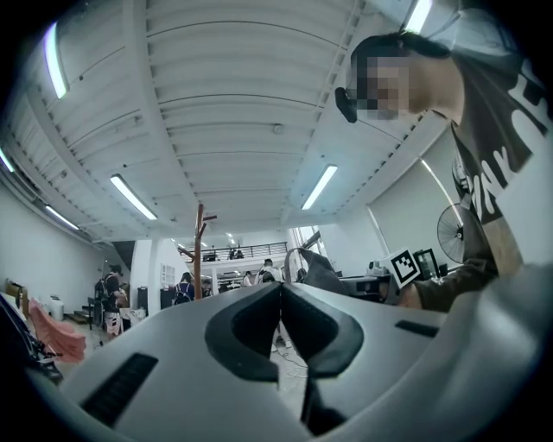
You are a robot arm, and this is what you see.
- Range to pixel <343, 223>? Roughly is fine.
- 3.91 m
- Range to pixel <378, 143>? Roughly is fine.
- 1.81 m
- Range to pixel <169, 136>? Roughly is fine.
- 1.15 m
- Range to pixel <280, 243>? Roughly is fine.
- 5.60 m
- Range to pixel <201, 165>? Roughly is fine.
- 1.67 m
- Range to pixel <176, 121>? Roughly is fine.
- 1.03 m
